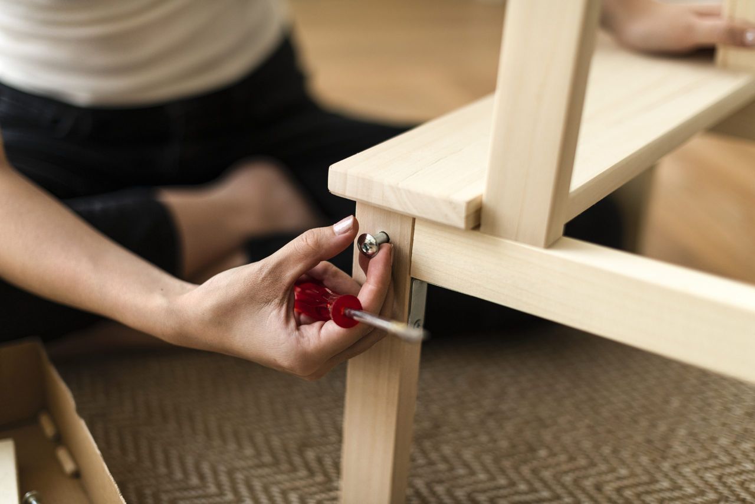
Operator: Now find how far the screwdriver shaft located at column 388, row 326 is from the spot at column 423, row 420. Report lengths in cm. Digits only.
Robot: 36.9
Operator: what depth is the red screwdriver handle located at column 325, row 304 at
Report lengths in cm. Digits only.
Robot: 78.5
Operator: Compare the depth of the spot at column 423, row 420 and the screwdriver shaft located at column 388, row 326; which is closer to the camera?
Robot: screwdriver shaft located at column 388, row 326
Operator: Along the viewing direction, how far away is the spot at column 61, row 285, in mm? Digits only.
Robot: 858
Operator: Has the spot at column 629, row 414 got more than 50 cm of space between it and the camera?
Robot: Yes.
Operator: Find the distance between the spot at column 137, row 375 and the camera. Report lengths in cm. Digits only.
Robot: 113.2
